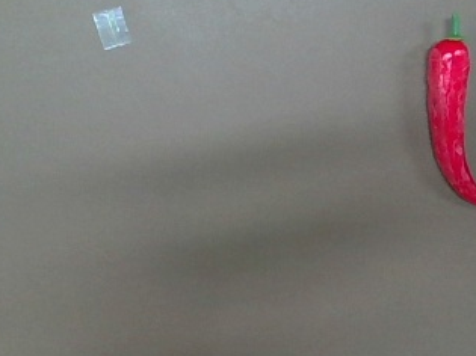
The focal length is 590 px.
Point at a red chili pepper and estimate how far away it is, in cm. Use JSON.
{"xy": [449, 59], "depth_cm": 46.0}
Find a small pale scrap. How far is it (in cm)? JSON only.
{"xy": [111, 21], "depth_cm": 47.6}
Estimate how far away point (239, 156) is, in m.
0.51
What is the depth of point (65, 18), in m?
0.47
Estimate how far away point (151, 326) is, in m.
0.54
